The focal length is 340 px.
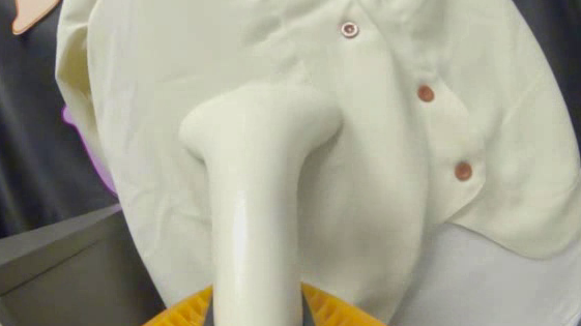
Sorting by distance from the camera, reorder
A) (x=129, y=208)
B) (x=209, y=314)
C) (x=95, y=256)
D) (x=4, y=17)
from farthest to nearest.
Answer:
(x=4, y=17)
(x=129, y=208)
(x=95, y=256)
(x=209, y=314)

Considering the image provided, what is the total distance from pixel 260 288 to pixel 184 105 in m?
0.172

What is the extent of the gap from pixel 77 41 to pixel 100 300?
0.804 feet

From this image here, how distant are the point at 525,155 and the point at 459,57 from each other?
0.110 meters

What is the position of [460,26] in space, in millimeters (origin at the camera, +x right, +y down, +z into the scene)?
(154, -135, 252)

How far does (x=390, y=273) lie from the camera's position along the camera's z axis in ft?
0.753

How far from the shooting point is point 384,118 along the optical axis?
23.8cm

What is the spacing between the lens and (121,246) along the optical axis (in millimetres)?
228

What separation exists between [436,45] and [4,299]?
35.2 cm

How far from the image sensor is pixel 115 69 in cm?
24.0

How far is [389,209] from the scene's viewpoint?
9.19 inches

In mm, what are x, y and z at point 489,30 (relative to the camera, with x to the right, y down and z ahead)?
(185, -134, 249)

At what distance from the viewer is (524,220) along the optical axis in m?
0.232

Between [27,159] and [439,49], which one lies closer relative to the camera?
[439,49]

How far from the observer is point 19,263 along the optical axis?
0.126 m

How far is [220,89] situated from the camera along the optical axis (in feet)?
0.776

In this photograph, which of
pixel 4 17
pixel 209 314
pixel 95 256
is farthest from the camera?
pixel 4 17

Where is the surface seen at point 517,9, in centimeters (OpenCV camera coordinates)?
(23.2, -16.9, 24.9)

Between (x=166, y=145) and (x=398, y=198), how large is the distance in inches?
6.81

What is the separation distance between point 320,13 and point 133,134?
0.182 meters

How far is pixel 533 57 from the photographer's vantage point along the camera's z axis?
0.242 metres

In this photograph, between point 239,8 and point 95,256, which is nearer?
point 95,256

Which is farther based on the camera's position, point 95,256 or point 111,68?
point 111,68
